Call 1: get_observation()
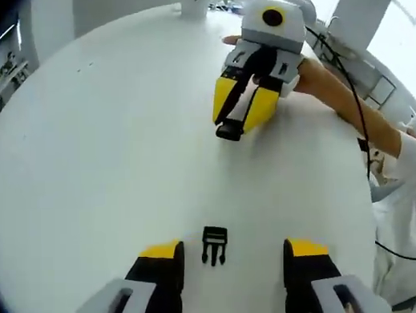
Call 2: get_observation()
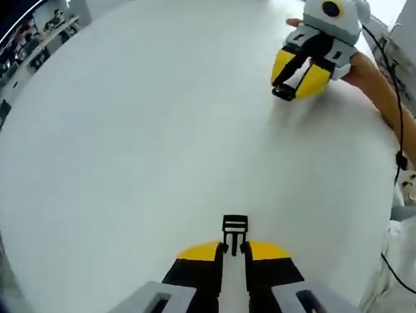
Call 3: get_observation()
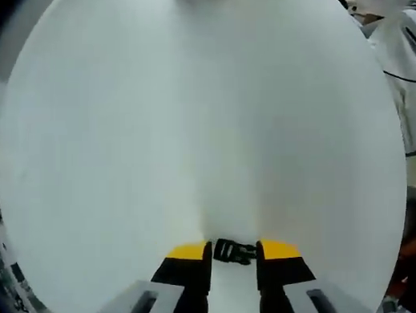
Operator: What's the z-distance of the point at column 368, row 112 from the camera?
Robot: 0.106 m
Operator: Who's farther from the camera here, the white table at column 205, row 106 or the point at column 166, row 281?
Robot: the white table at column 205, row 106
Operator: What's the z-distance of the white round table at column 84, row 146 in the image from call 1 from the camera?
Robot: 0.168 m
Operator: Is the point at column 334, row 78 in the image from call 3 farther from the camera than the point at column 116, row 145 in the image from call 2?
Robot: no
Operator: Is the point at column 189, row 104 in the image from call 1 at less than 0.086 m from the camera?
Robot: no
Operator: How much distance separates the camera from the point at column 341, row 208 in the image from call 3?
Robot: 0.108 m
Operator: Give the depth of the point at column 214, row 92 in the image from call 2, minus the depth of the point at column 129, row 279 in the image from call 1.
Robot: 0.135 m
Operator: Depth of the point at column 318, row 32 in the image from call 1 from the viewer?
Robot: 1.287 m
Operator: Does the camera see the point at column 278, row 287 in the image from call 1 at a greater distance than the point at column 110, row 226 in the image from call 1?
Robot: no
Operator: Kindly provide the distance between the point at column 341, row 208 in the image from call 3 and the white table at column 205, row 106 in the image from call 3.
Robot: 0.145 m
